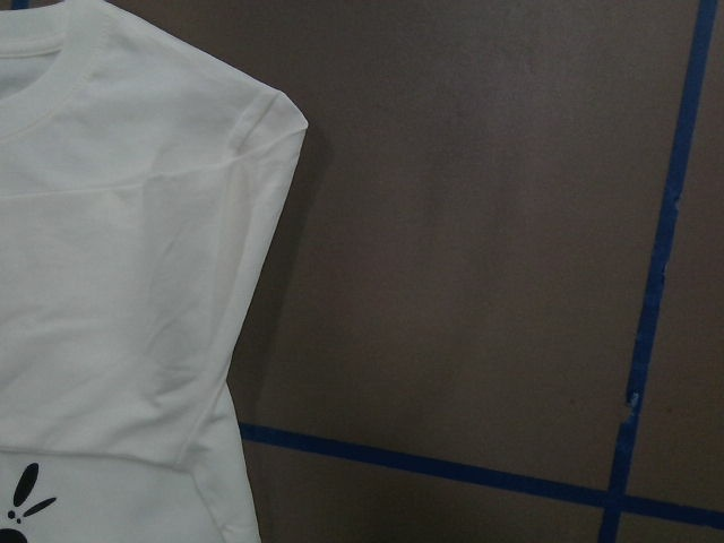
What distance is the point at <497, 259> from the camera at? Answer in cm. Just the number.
30.2

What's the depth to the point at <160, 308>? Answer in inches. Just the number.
12.2

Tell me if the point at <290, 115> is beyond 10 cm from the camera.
Yes.

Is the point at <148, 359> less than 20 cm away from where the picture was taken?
No.

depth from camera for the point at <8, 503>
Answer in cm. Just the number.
30.7

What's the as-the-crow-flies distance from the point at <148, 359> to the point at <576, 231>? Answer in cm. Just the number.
26.0

